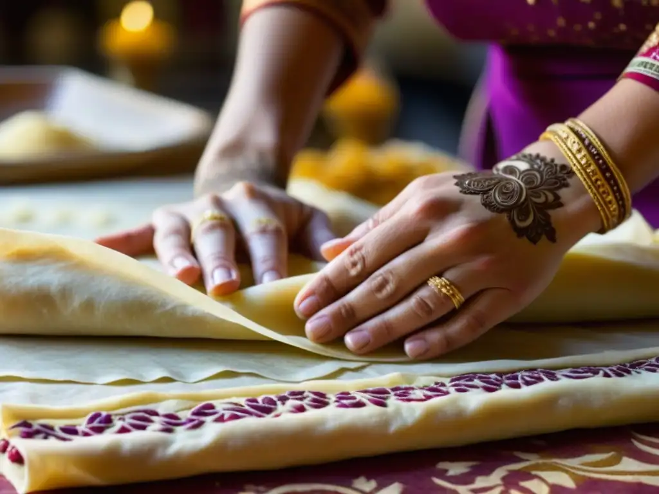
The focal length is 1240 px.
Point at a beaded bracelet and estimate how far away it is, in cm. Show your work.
Location: (583, 170)
Endpoints: (554, 124), (613, 226)
Span in the image = √((613 − 554)² + (226 − 124)²) = 118 px
Real span ≈ 6.3 cm
Distance = focal length × real span / span in the image = 1240 × 6.3 / 118 = 66.2 cm
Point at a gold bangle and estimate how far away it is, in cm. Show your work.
Location: (591, 172)
Endpoints: (560, 124), (618, 224)
Span in the image = √((618 − 560)² + (224 − 124)²) = 116 px
Real span ≈ 6.1 cm
Distance = focal length × real span / span in the image = 1240 × 6.1 / 116 = 65.2 cm
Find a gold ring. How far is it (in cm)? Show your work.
Location: (208, 219)
Endpoints: (190, 228), (224, 214)
Span in the image = √((224 − 190)² + (228 − 214)²) = 37 px
Real span ≈ 2.1 cm
Distance = focal length × real span / span in the image = 1240 × 2.1 / 37 = 70.4 cm
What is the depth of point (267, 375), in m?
0.605
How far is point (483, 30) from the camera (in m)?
0.852
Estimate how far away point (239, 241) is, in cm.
70.0
